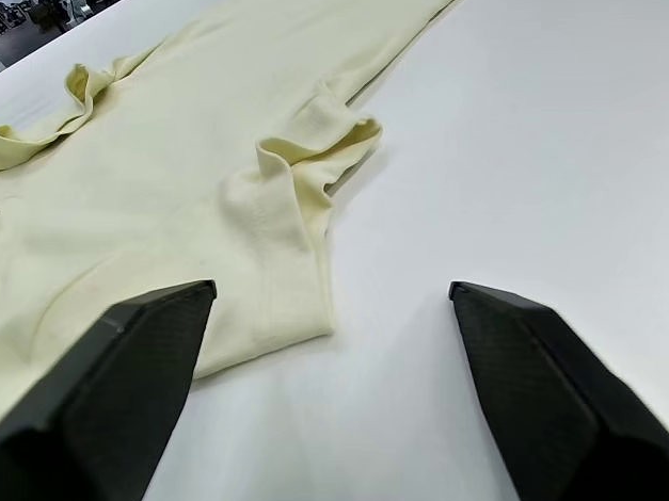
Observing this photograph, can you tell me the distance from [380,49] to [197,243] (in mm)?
177

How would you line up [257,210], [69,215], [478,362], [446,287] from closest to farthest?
[478,362]
[446,287]
[257,210]
[69,215]

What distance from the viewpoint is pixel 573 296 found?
0.097 m

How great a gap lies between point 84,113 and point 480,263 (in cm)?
34.7

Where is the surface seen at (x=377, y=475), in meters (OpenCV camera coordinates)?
(0.011, 0.059, 0.082)

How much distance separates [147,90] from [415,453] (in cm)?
35.0

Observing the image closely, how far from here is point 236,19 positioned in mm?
372

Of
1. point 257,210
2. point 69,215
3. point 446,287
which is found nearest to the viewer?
point 446,287

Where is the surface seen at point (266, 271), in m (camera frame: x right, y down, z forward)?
(-0.027, 0.008, 0.128)

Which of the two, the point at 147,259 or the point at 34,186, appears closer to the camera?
the point at 147,259

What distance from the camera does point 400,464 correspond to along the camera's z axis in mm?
82

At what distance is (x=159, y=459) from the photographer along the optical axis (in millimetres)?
70

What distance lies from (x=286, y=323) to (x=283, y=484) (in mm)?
47

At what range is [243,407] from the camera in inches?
4.06

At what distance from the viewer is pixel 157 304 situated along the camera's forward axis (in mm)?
73

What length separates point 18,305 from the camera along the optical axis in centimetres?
15.2

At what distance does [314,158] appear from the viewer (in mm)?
153

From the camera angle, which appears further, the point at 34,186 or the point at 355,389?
the point at 34,186

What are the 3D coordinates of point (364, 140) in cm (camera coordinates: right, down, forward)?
(1.4, -5.3, 15.9)

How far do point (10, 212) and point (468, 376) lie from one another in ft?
0.959

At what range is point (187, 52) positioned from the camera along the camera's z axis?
343 mm

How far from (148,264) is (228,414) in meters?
0.083

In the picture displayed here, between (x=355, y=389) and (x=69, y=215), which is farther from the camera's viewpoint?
(x=69, y=215)
